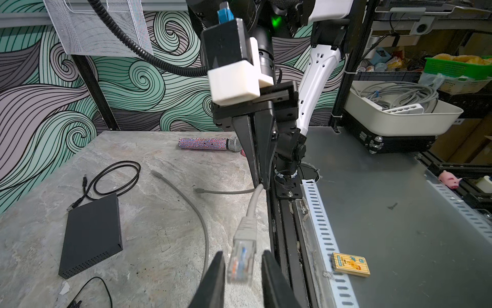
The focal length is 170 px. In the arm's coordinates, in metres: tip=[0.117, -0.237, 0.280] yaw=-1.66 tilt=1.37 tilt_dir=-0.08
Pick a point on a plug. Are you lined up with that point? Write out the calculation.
Plug: at (241, 262)
Spot straight below the gripper: (240, 258)
Offset right in the image ≈ 0.002 m
Offset up in the image ≈ -0.007 m
Image right, in the arm's axes = (cos(yaw), sin(yaw)) = (cos(-1.66), sin(-1.66)) = (-0.089, -0.996)
Image up, in the arm's axes = (-sin(yaw), cos(yaw)) = (0.996, -0.089)
Move = offset right · image right + offset up · image up = 0.002 · (-0.089, -0.996) + (-0.007) · (0.996, -0.089) = (-0.007, -0.001) m
Target = tip + move = (0.117, -0.237) + (-0.007, -0.001) = (0.110, -0.238) m
Length of the move = √((-0.007)² + (-0.001)²) = 0.007 m
Lined up (within 0.02 m)? 0.007 < 0.02, so yes
